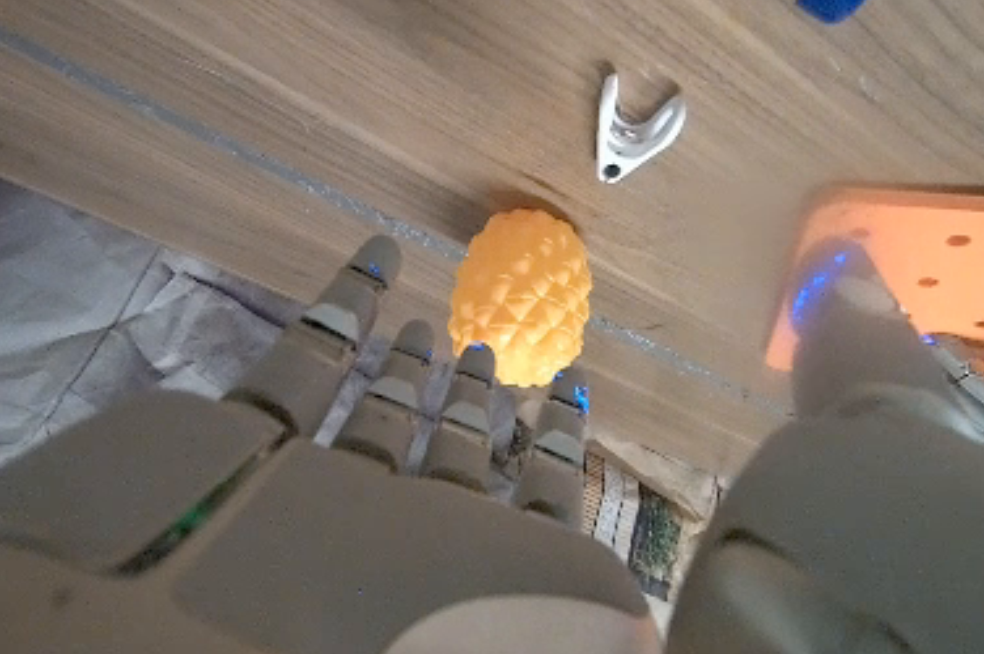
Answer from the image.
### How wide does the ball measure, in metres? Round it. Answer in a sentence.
The width across the ball works out to 0.08 m.

